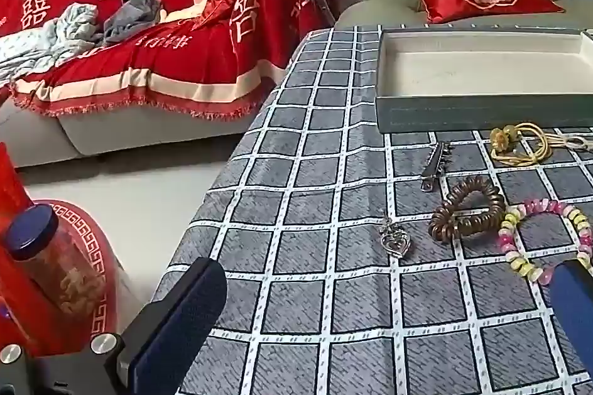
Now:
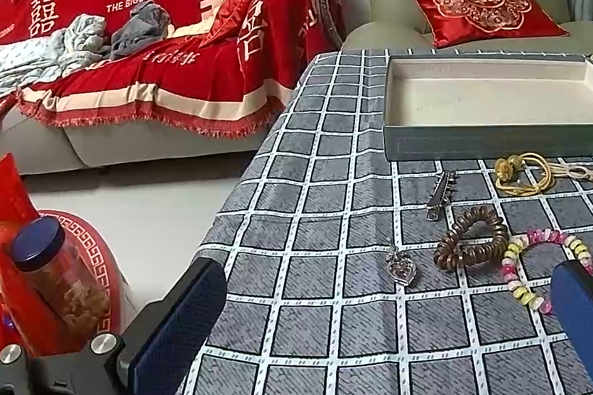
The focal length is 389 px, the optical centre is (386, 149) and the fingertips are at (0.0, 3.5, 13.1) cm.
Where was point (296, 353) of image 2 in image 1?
[287, 329]
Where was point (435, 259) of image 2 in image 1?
[430, 231]
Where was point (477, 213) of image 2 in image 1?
[472, 183]
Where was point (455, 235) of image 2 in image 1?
[450, 205]
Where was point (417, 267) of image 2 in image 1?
[412, 239]
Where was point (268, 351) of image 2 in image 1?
[259, 329]
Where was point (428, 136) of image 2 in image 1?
[421, 107]
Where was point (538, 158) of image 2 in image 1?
[534, 128]
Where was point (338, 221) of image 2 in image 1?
[330, 195]
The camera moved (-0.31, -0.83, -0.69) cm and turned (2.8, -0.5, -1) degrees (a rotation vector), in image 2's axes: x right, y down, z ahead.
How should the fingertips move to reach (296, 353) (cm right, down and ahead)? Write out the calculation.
Match in image 1: (287, 329)
Lens distortion: too large to triangulate
Depth by eye ≈ 19.2 cm
Right of the camera ≈ -5.1 cm
Down from the camera ≈ 11.4 cm
From the fingertips = (right, down, depth) - fingertips = (-5.1, 11.4, 19.2) - (0.0, 3.5, 13.1) = (-5.1, 7.9, 6.1) cm
Between the fingers? no
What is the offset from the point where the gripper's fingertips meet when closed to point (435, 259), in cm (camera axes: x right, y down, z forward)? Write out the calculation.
Match in image 1: (430, 231)
Lens distortion: small
Without the rotation = (430, 231) rotated by (-2.8, 0.5, 1) degrees = (432, 252)
Shift in y = 252 - 259 = -7 px, too small to triangulate
Depth by eye ≈ 23.9 cm
Right of the camera ≈ 3.1 cm
Down from the camera ≈ 7.0 cm
From the fingertips = (right, down, depth) - fingertips = (3.1, 7.0, 23.9) - (0.0, 3.5, 13.1) = (3.1, 3.5, 10.8) cm
Between the fingers? no
